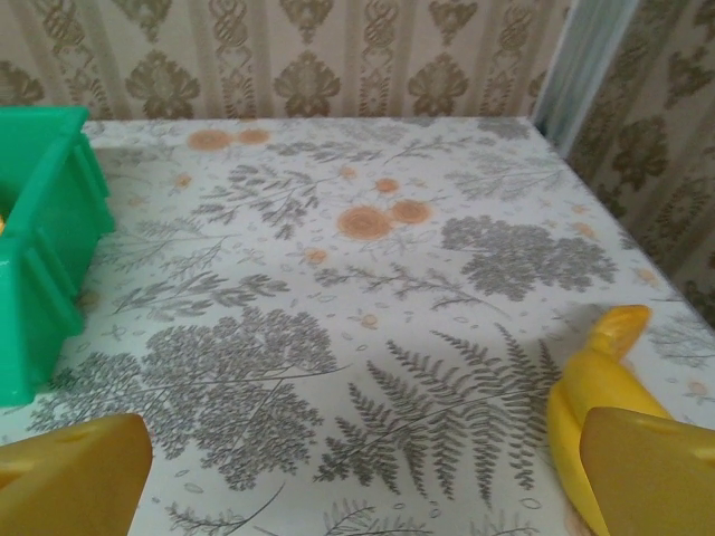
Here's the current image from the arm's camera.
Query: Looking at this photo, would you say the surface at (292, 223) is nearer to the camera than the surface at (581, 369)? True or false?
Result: false
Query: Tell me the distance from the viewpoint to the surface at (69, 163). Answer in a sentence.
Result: The range from the camera to the surface at (69, 163) is 254 millimeters.
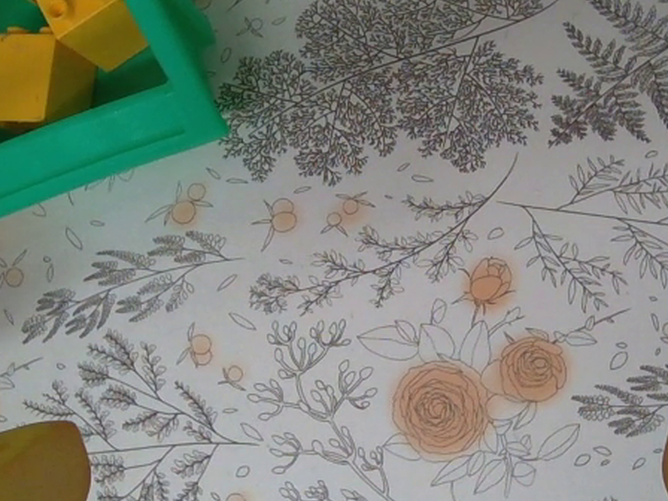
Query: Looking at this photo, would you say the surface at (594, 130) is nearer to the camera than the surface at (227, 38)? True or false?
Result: true
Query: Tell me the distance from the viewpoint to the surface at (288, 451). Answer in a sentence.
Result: The range from the camera to the surface at (288, 451) is 254 millimeters.
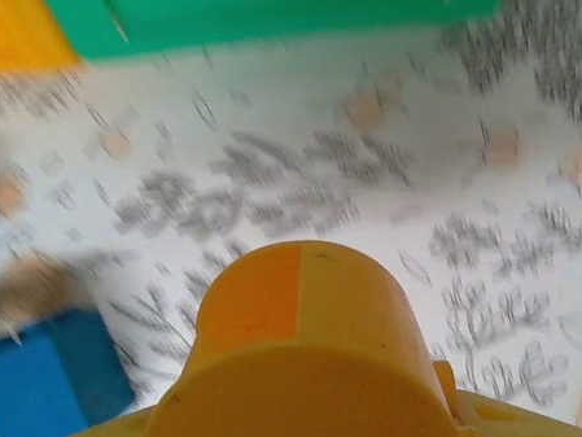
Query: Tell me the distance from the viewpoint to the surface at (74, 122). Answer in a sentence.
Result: The range from the camera to the surface at (74, 122) is 187 millimeters.
